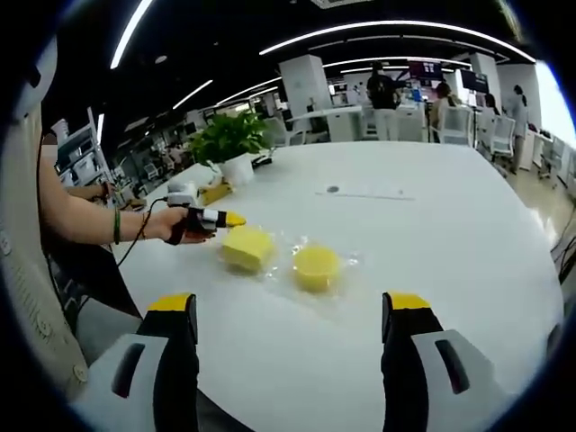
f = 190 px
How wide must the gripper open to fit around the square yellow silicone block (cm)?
10.1

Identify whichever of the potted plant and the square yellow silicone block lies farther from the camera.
potted plant

